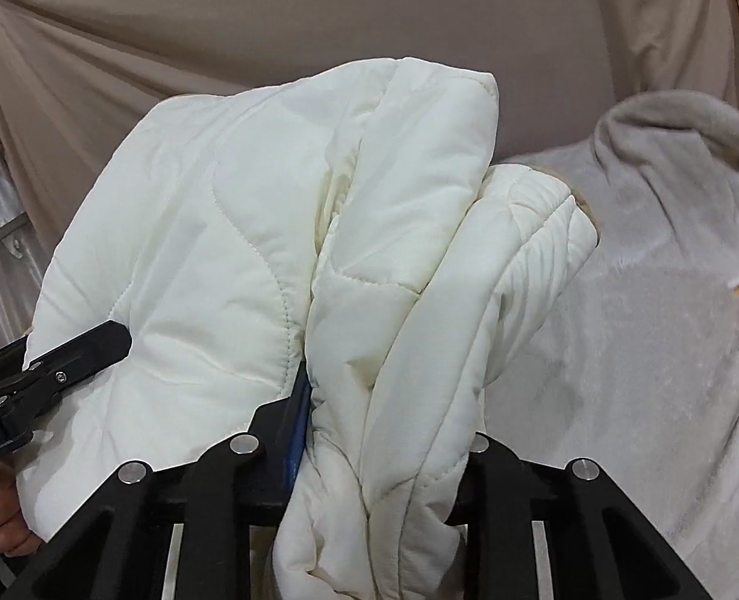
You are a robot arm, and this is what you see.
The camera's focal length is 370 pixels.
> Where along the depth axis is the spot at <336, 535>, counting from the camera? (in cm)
About 7.5 cm.
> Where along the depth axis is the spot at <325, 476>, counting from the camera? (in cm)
About 8.4 cm.
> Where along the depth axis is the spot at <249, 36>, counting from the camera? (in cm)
About 45.0 cm.
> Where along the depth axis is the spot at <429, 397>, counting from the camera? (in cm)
About 7.8 cm.
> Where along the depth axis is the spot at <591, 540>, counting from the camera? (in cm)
About 4.7 cm.
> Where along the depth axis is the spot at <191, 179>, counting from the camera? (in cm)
About 14.8 cm.
